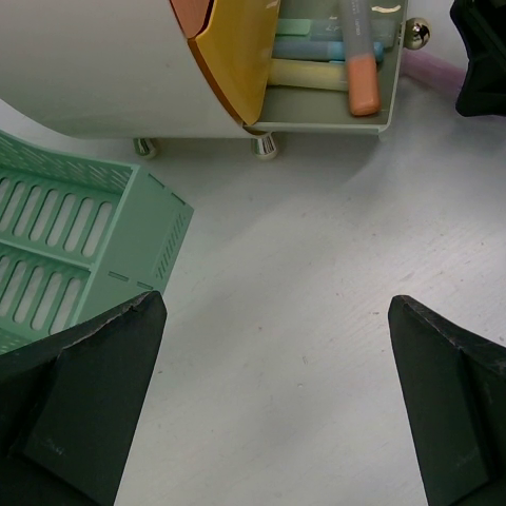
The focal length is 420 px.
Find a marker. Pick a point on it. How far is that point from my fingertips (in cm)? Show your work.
Where the fingertips would meet: pixel (274, 303), depth ≈ 14.9 cm
Marker: pixel (356, 26), depth ≈ 33.4 cm
Ahead = object depth - fingertip depth = 33.4 - 14.9 = 18.5 cm
Right of the fingertips ≈ 6.0 cm
Down from the fingertips ≈ -20.4 cm
Total distance = sqrt(ahead^2 + right^2 + down^2) = sqrt(18.5^2 + 6.0^2 + (-20.4)^2) = 28.2 cm
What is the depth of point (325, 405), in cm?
31.1
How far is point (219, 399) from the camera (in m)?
0.332
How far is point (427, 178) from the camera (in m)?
0.341
